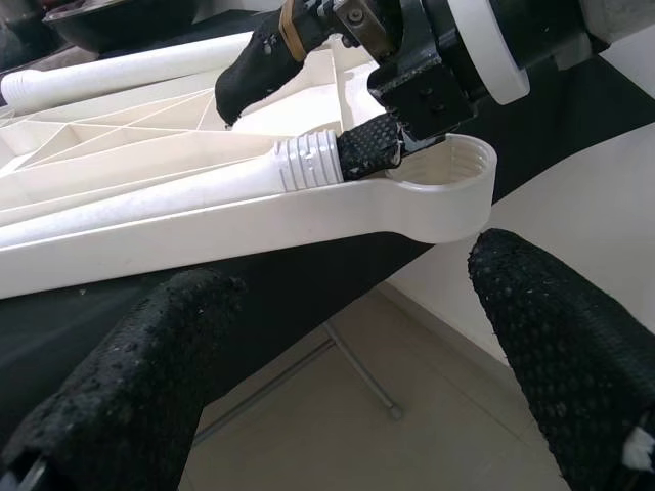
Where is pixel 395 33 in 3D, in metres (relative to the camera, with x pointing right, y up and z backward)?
(0.020, 0.067, -0.131)

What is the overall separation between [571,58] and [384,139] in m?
0.081

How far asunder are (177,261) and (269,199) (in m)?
0.072

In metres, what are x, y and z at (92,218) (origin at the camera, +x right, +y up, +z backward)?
(-0.142, 0.016, -0.244)

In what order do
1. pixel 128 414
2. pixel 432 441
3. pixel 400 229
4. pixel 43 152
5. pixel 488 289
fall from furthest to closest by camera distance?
1. pixel 432 441
2. pixel 43 152
3. pixel 400 229
4. pixel 488 289
5. pixel 128 414

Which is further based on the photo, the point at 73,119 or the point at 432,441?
the point at 432,441

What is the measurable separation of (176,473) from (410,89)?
12.0 cm

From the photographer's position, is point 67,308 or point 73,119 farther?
point 73,119

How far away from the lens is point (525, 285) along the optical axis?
0.077 metres

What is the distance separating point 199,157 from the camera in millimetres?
312

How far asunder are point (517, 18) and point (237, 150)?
0.216 metres

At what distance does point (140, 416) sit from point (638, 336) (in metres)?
0.073

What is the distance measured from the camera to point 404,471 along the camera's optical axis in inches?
30.73

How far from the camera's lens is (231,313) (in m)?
0.098

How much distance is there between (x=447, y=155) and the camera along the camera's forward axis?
0.681 feet

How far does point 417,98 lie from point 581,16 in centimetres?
4.8

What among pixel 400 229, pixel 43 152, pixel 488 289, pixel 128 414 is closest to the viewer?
pixel 128 414

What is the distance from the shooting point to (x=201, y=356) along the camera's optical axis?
80mm

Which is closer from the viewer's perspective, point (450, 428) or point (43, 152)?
point (43, 152)

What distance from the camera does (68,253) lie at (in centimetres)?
24.2

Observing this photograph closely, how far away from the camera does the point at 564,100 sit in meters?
0.377

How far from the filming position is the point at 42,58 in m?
1.029

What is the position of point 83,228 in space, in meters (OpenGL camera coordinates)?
(-0.146, 0.010, -0.243)
